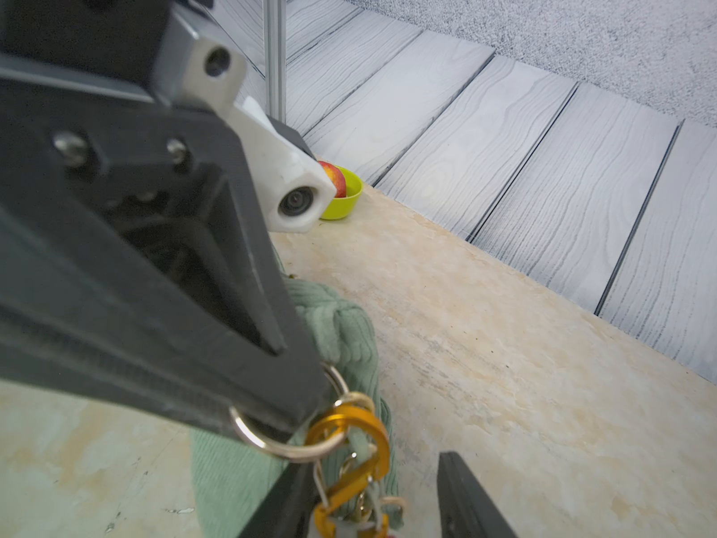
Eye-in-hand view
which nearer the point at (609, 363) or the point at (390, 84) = point at (609, 363)
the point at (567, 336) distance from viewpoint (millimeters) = 389
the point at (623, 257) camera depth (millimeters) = 406
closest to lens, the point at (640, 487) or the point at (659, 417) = point at (640, 487)
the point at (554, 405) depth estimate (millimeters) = 309
